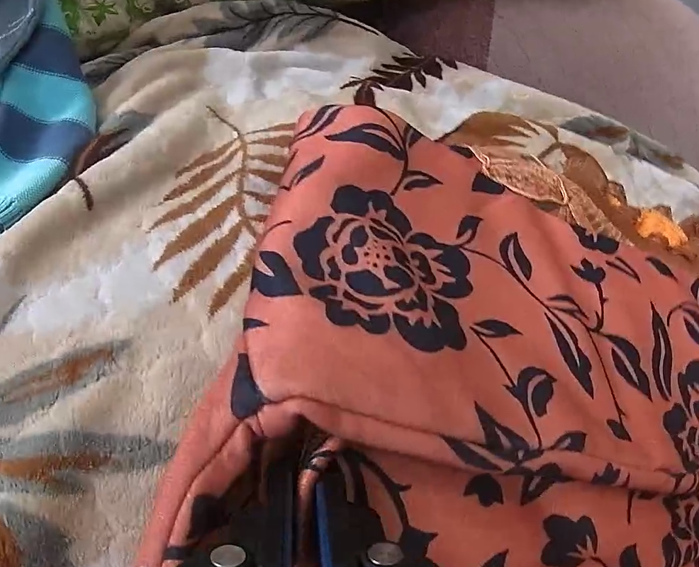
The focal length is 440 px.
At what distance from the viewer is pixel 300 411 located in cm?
9.5

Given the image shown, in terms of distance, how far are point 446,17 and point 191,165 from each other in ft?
0.988

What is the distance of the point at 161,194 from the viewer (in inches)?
8.03

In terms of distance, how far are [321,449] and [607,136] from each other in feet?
1.229

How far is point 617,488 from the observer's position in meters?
0.112

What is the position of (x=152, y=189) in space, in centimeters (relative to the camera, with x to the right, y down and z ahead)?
(-10.0, -5.2, 20.6)

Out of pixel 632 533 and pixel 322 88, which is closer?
pixel 632 533

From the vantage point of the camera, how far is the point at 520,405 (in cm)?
11.6

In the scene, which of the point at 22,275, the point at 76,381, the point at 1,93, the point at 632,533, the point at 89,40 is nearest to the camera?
the point at 632,533

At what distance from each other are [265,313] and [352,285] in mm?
28

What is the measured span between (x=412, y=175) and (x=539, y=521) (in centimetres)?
14.5

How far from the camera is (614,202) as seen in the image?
0.251m

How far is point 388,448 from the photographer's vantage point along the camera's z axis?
3.79 inches

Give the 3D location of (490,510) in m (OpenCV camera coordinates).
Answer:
(0.039, 0.058, 0.099)

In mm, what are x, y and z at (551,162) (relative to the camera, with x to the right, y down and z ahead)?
(150, -94, 289)

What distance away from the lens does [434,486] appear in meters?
0.099

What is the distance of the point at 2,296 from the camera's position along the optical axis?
14.9 centimetres

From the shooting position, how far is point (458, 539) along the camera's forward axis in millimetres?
92

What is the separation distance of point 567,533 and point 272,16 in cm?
36.8

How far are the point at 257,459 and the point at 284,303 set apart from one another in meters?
0.042

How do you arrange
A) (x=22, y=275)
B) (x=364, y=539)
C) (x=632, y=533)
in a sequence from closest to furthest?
(x=364, y=539) → (x=632, y=533) → (x=22, y=275)

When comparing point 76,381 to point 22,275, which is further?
point 22,275

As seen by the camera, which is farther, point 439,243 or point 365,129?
point 365,129
